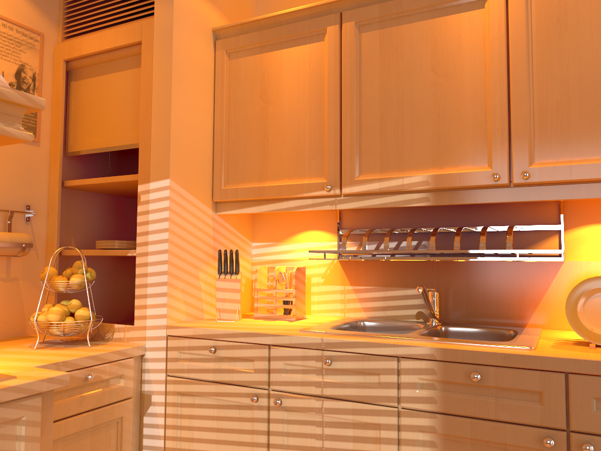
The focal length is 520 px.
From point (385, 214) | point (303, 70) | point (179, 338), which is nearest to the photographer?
point (179, 338)

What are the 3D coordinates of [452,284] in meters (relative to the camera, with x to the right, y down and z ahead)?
(0.61, 0.24, 2.08)

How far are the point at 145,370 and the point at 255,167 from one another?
2.98 ft

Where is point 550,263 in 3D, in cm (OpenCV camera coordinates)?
(92, 14, 193)

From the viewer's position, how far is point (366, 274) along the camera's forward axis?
2247 mm

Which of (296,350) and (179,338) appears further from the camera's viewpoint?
(179,338)

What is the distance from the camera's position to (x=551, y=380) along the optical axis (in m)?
1.37

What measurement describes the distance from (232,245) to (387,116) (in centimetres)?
92

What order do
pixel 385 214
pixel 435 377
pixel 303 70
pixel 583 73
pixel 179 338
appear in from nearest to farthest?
pixel 435 377, pixel 583 73, pixel 179 338, pixel 303 70, pixel 385 214

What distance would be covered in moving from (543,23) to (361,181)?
787mm

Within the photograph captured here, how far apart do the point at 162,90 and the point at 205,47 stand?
319mm

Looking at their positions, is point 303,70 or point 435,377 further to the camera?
point 303,70

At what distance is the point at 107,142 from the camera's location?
227cm

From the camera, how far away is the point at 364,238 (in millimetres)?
1968

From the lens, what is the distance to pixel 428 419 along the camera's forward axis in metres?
1.51

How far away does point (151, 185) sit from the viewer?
2051mm

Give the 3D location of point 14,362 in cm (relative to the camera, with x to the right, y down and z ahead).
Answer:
(-90, 43, 164)

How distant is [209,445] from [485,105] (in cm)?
153

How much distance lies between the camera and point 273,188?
2.10m

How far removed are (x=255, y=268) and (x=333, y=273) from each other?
1.34 ft

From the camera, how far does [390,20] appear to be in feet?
6.34

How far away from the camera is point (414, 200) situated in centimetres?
187

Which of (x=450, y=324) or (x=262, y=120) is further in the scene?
(x=262, y=120)
